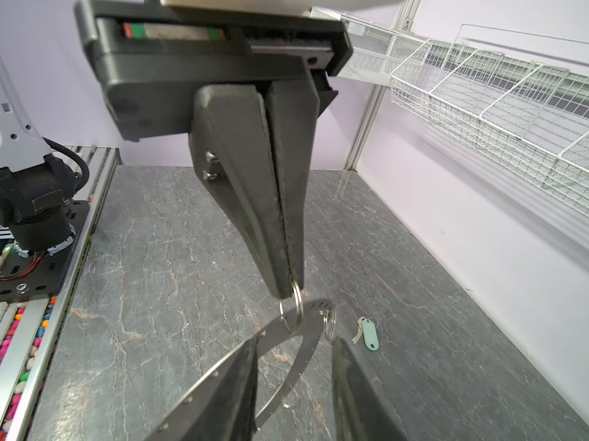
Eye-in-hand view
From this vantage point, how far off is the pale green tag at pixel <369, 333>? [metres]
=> approximately 0.416 metres
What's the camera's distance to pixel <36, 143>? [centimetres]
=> approximately 30.1 centimetres
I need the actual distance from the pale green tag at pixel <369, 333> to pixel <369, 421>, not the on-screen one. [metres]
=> approximately 0.391 metres
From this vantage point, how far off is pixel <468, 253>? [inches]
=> approximately 22.3 inches
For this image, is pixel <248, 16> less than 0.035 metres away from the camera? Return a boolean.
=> false
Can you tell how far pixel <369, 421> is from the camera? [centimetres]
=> approximately 6.1 centimetres
